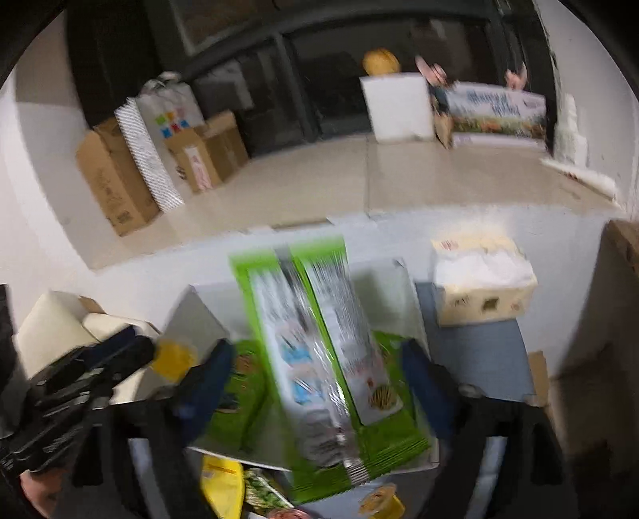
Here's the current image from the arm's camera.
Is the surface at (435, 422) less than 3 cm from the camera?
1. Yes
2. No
2
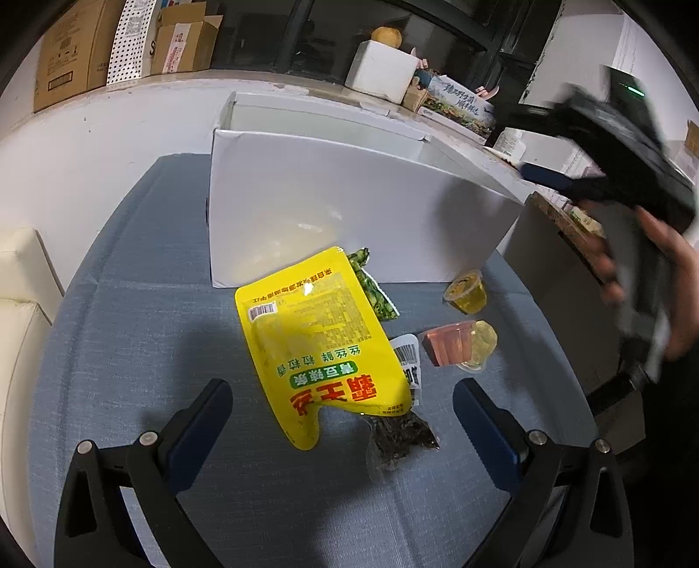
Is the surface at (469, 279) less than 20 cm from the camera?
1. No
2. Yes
1
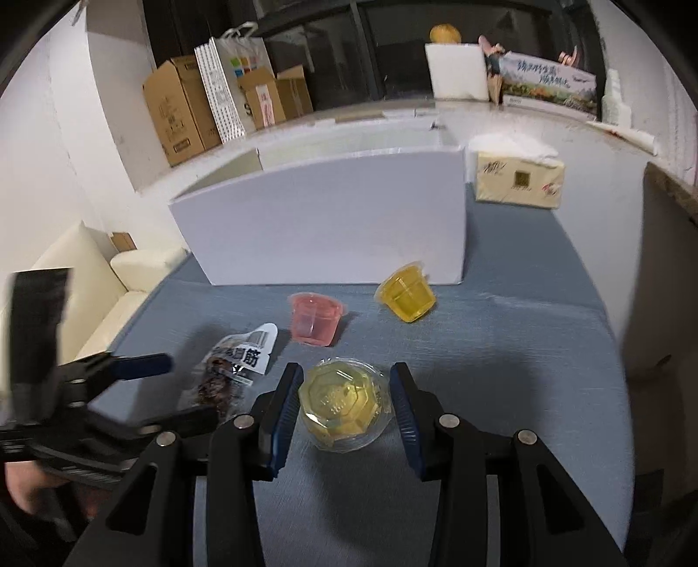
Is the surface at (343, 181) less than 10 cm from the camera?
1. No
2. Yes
1
